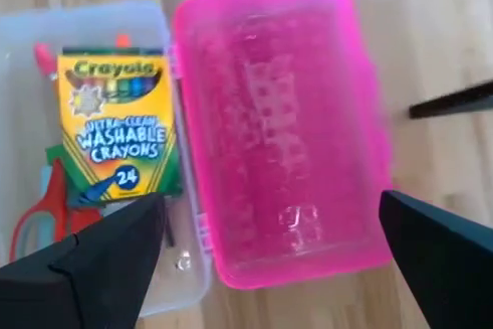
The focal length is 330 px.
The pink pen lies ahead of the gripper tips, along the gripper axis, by 15.7 centimetres.
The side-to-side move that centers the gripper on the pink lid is 2.0 centimetres to the right.
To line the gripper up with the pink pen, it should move 16.4 centimetres to the left and 3.4 centimetres up.
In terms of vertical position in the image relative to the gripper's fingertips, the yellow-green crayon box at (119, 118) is further up.
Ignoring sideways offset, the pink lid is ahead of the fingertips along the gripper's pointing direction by 16.0 centimetres.
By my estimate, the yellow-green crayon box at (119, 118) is 21.0 centimetres from the camera.
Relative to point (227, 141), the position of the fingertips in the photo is lower.
